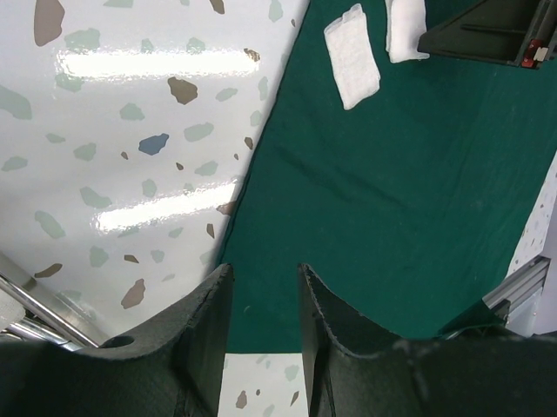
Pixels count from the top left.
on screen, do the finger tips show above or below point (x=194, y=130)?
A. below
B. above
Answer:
A.
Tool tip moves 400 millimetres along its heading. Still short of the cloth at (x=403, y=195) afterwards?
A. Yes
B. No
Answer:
B.
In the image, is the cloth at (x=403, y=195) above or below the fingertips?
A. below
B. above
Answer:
B.
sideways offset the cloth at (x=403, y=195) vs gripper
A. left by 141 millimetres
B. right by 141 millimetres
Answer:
B.
